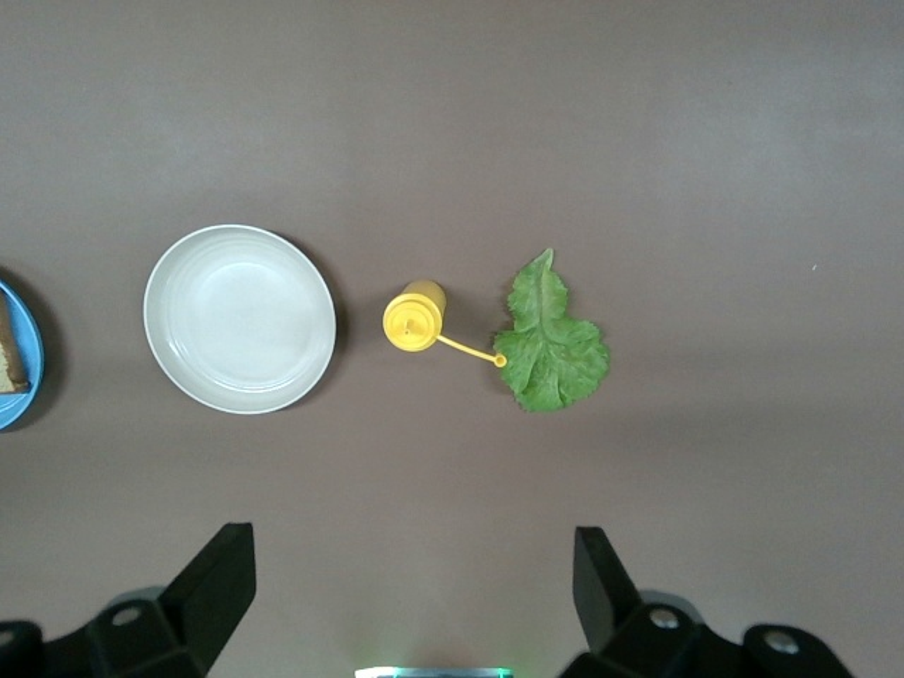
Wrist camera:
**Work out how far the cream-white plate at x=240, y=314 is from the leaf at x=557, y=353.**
33.6 centimetres

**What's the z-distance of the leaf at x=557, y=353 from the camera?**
57.2 centimetres

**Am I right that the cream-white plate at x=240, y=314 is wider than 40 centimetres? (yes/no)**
No

